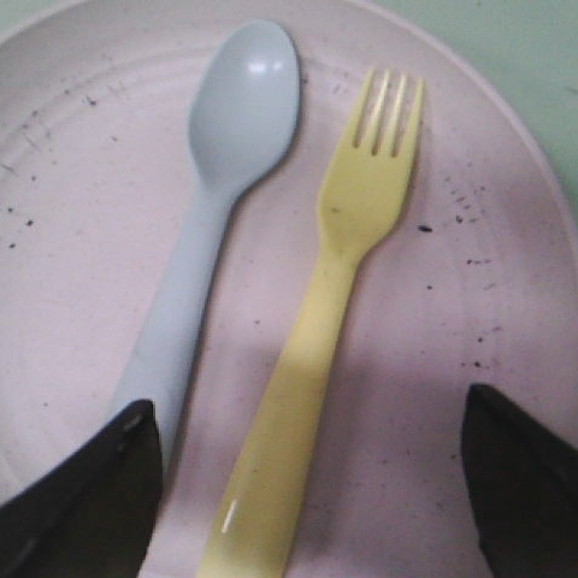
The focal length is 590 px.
The left/right displacement of the plate near column 46, row 277 relative to the tool tip is eight centimetres to the left.
The horizontal and vertical correction to target the spoon near column 207, row 205 is three centimetres to the left and three centimetres up.
The forward offset of the fork near column 334, row 302 from the gripper's fingertips along the approach axis is six centimetres.
The axial distance from the jaws to the spoon near column 207, row 205 is eight centimetres.
